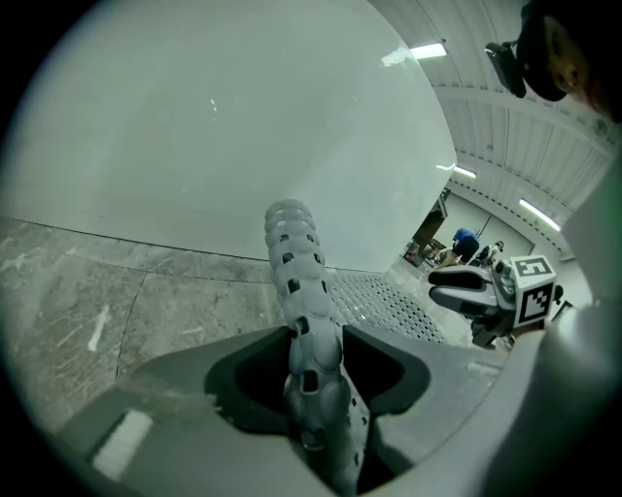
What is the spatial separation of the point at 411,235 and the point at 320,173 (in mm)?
512

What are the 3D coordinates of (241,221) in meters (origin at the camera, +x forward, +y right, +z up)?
(0.233, -0.125, 0.053)

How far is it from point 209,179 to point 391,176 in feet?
1.221

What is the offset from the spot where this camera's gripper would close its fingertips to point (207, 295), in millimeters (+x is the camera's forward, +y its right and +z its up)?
(65, -158, -7)

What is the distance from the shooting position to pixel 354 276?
44.5cm

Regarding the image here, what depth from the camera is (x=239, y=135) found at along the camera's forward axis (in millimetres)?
154

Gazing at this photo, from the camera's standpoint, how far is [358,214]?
34.2 centimetres

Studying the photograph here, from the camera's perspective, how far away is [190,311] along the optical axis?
0.472 feet

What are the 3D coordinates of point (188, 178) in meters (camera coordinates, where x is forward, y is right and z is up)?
(0.154, -0.177, 0.105)

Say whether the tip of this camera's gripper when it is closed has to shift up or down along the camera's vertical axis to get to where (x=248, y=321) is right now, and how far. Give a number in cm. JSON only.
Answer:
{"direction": "down", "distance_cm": 4.0}

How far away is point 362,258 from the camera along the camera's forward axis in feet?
1.566

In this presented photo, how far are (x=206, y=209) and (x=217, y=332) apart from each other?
0.584 ft

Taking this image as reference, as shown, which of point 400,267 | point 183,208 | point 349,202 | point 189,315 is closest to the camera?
point 189,315

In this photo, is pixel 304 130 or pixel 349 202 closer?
pixel 304 130

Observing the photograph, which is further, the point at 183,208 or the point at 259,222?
the point at 259,222

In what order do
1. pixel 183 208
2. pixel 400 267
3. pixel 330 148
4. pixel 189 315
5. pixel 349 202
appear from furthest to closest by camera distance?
pixel 400 267, pixel 349 202, pixel 330 148, pixel 183 208, pixel 189 315

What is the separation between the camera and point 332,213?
30.7cm

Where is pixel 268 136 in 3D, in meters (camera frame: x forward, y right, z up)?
(0.171, -0.065, 0.165)

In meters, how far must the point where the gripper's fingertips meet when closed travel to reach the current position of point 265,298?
0.147

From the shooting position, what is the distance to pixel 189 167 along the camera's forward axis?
0.482ft

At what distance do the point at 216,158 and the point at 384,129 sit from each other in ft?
1.002

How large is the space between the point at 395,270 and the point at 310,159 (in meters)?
0.773

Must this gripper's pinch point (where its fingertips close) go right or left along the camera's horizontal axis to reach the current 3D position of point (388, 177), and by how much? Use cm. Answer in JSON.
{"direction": "right", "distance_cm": 16.8}

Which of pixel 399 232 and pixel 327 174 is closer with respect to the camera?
pixel 327 174

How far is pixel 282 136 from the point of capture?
178mm

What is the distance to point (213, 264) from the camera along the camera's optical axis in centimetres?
22.6

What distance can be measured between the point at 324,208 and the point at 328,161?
0.091m
